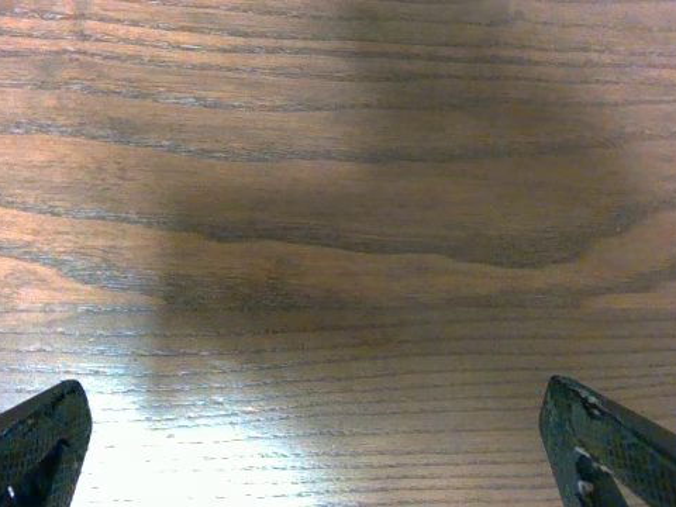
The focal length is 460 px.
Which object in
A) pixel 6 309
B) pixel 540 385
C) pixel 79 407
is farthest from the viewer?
pixel 540 385

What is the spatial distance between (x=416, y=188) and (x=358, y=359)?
2.32 inches

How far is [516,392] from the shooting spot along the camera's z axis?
6.04 inches

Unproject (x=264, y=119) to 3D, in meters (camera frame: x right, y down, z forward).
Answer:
(-0.024, -0.044, 0.146)

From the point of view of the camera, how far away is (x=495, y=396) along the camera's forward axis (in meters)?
0.15

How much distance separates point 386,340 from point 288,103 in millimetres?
83

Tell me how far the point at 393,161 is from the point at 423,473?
0.10 meters

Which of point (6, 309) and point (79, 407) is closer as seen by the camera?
point (79, 407)

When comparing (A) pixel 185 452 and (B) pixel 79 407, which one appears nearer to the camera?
(B) pixel 79 407

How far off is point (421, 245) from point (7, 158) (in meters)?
0.13

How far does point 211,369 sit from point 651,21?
197 millimetres

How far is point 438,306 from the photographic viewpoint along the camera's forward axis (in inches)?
5.95

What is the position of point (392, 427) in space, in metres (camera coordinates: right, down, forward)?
(0.017, 0.055, 0.146)

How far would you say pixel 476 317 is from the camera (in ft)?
0.50

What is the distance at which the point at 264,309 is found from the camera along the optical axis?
0.14 m

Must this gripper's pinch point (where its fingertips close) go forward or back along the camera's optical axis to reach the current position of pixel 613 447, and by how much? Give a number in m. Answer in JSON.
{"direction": "back", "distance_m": 0.018}

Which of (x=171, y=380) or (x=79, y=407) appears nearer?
(x=79, y=407)

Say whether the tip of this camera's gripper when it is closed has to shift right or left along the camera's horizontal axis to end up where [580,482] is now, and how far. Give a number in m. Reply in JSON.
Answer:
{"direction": "right", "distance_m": 0.051}

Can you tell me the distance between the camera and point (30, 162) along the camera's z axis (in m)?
0.13

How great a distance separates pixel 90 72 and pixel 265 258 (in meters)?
0.08

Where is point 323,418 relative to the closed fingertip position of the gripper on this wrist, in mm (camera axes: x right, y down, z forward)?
(2, 17, 47)

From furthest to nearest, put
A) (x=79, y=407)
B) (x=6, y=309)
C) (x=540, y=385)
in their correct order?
(x=540, y=385)
(x=6, y=309)
(x=79, y=407)

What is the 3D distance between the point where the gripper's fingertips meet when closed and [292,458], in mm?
54

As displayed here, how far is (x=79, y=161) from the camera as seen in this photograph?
0.14 metres

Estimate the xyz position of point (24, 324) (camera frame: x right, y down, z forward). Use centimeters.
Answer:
(-9.4, 2.1, 12.9)

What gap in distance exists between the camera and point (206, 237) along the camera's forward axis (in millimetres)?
140

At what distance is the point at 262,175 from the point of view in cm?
14.5
